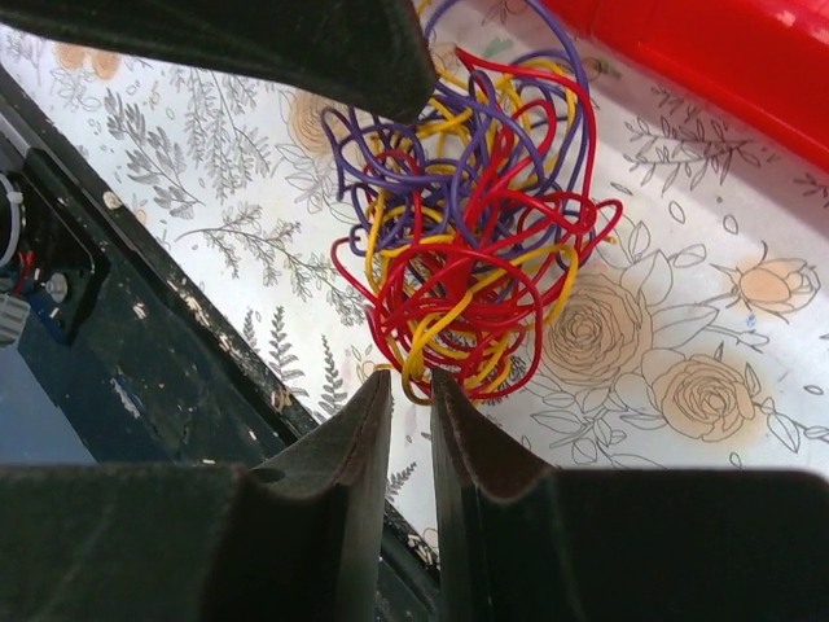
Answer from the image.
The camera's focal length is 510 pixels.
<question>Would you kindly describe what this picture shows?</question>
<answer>Dark gripper fingers are positioned at a tangled bundle of red, yellow and purple strands over a floral-patterned surface, with a red object at the upper right.</answer>
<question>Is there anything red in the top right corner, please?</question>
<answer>Yes, there is a shiny red object in the top right corner.</answer>
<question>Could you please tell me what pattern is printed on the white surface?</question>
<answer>Line-drawn flowers and leaves</answer>
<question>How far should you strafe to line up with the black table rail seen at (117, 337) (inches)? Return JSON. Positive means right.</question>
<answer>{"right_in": -7.1}</answer>
